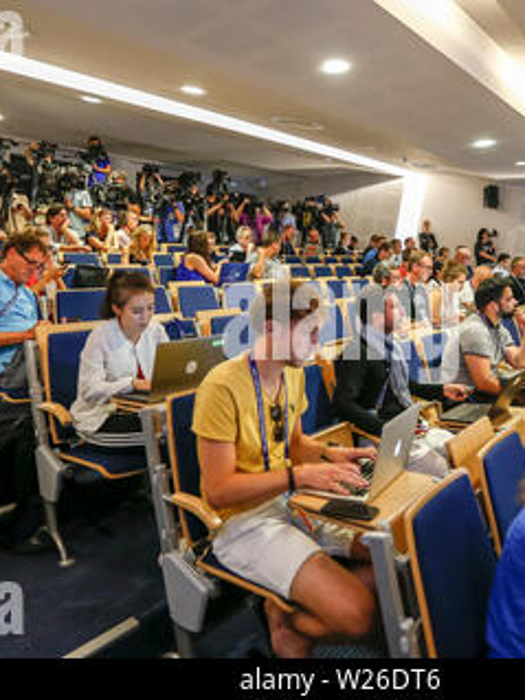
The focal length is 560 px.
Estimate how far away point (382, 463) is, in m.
1.685
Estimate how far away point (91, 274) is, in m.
4.250
